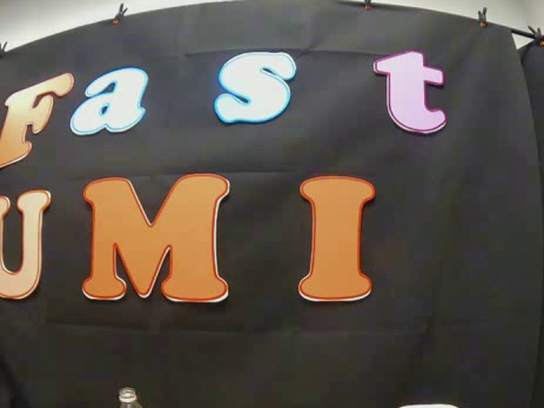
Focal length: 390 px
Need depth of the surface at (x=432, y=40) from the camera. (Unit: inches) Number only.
34.8
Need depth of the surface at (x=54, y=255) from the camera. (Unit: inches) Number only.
30.8
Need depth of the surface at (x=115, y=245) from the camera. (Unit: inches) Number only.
30.4
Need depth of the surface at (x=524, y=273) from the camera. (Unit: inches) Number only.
28.4
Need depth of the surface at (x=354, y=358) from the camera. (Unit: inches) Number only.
28.0
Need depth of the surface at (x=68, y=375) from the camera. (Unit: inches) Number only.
28.7
